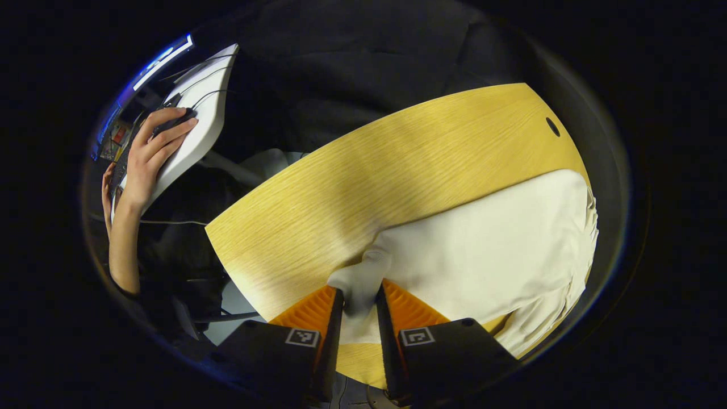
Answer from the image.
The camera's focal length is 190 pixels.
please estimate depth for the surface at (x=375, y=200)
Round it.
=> approximately 14 centimetres
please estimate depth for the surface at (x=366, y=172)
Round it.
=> approximately 14 centimetres
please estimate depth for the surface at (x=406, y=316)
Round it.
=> approximately 9 centimetres
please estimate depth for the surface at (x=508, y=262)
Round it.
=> approximately 13 centimetres
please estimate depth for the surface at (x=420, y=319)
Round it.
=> approximately 8 centimetres
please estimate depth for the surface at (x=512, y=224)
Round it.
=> approximately 14 centimetres
